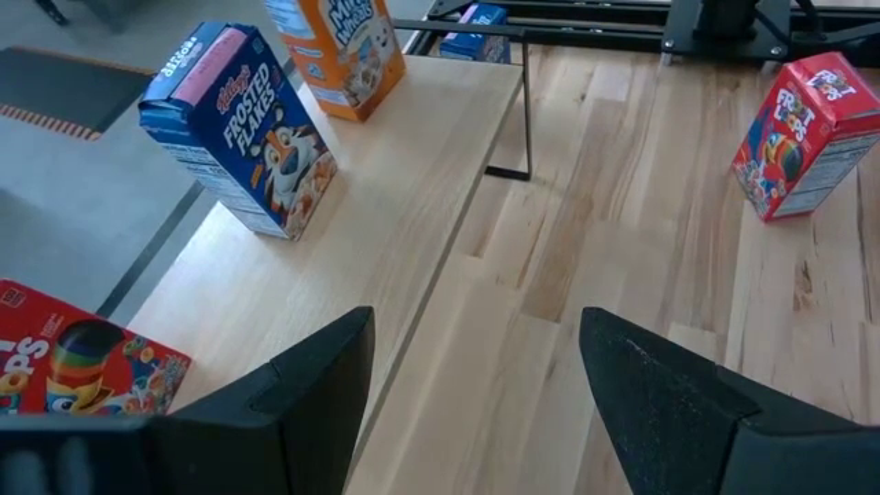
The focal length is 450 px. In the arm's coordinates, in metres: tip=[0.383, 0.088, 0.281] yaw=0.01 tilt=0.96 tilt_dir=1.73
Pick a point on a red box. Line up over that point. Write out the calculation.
Red box: at (814, 132)
Going straight down, the gripper lands at: (536, 478)
Error right in the image ≈ 0.235 m
Error up in the image ≈ 0.212 m
Image right, in the arm's axes = (cos(yaw), sin(yaw)) = (cos(0.01), sin(0.01)) = (1.000, 0.010)
Image up, in the arm's axes = (-sin(yaw), cos(yaw)) = (-0.010, 1.000)
Move = error right × image right + error up × image up = 0.235 × (1.000, 0.010) + 0.212 × (-0.010, 1.000) = (0.233, 0.214) m
New position = tip + move = (0.383, 0.088) + (0.233, 0.214) = (0.616, 0.302) m
Length of the move = √(0.233² + 0.214²) = 0.316 m
Lined up before moving (within 0.02 m)? 0.316 ≥ 0.02, so no
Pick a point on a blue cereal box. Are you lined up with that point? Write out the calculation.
Blue cereal box: at (224, 116)
Going straight down, the gripper lands at: (536, 478)
Error right in the image ≈ -0.136 m
Error up in the image ≈ 0.146 m
Image right, in the arm's axes = (cos(yaw), sin(yaw)) = (cos(0.01), sin(0.01)) = (1.000, 0.010)
Image up, in the arm's axes = (-sin(yaw), cos(yaw)) = (-0.010, 1.000)
Move = error right × image right + error up × image up = -0.136 × (1.000, 0.010) + 0.146 × (-0.010, 1.000) = (-0.137, 0.145) m
New position = tip + move = (0.383, 0.088) + (-0.137, 0.145) = (0.246, 0.233) m
Length of the move = √((-0.137)² + 0.145²) = 0.199 m
Lined up (within 0.02 m)? 0.199 ≥ 0.02, so no
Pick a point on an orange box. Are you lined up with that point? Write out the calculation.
Orange box: at (337, 32)
Going straight down, the gripper lands at: (536, 478)
Error right in the image ≈ -0.097 m
Error up in the image ≈ 0.254 m
Image right, in the arm's axes = (cos(yaw), sin(yaw)) = (cos(0.01), sin(0.01)) = (1.000, 0.010)
Image up, in the arm's axes = (-sin(yaw), cos(yaw)) = (-0.010, 1.000)
Move = error right × image right + error up × image up = -0.097 × (1.000, 0.010) + 0.254 × (-0.010, 1.000) = (-0.100, 0.253) m
New position = tip + move = (0.383, 0.088) + (-0.100, 0.253) = (0.283, 0.341) m
Length of the move = √((-0.100)² + 0.253²) = 0.272 m
Lined up (within 0.02 m)? 0.272 ≥ 0.02, so no
